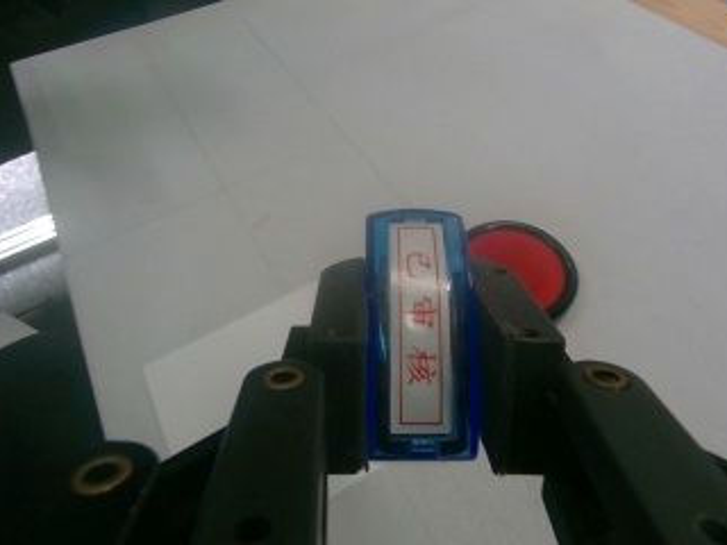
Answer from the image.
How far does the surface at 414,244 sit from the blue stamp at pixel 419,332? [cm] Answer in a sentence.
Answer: A string stretched from the blue stamp at pixel 419,332 to the surface at 414,244 would measure 1.7 centimetres.
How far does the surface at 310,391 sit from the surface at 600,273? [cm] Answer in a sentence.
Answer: A string stretched from the surface at 600,273 to the surface at 310,391 would measure 24.4 centimetres.
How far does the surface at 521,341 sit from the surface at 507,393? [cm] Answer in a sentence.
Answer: A string stretched from the surface at 507,393 to the surface at 521,341 would measure 0.9 centimetres.
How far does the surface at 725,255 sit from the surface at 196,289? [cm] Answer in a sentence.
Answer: A string stretched from the surface at 196,289 to the surface at 725,255 would measure 29.7 centimetres.
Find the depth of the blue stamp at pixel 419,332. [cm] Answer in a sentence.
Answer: Along the camera's viewing axis, the blue stamp at pixel 419,332 is 8.4 centimetres out.
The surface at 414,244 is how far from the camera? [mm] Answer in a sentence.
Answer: The distance between the lens and the surface at 414,244 is 91 millimetres.
